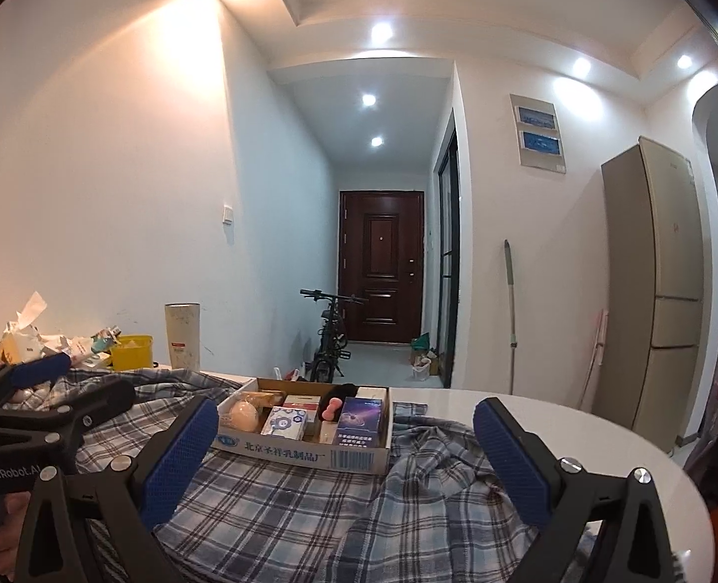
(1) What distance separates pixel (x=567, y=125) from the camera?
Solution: That's 139.4 centimetres.
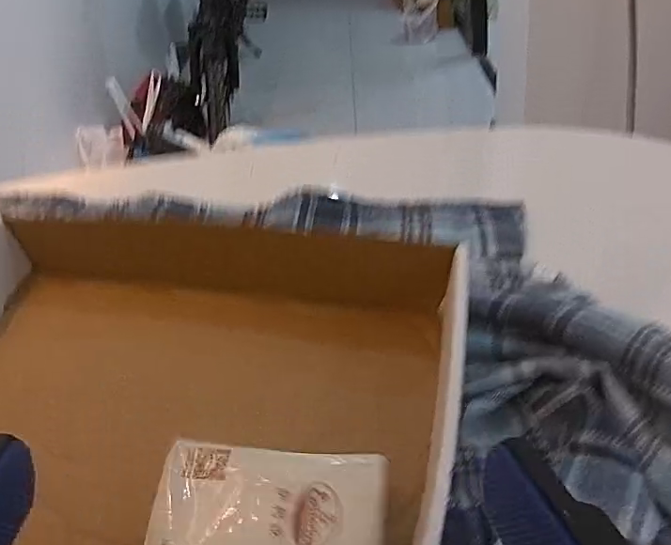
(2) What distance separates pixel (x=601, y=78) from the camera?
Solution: That's 129.0 centimetres.
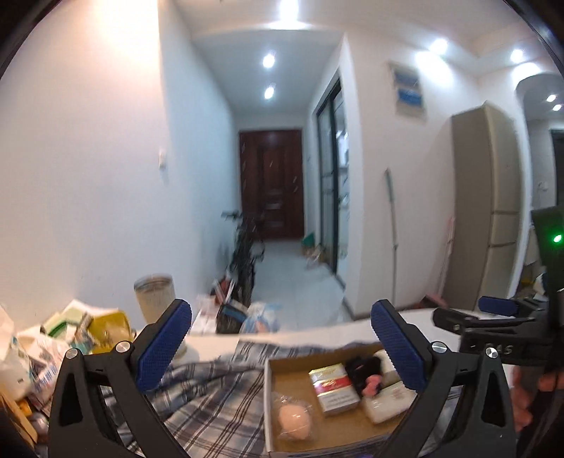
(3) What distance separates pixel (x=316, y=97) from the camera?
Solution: That's 244.8 centimetres.
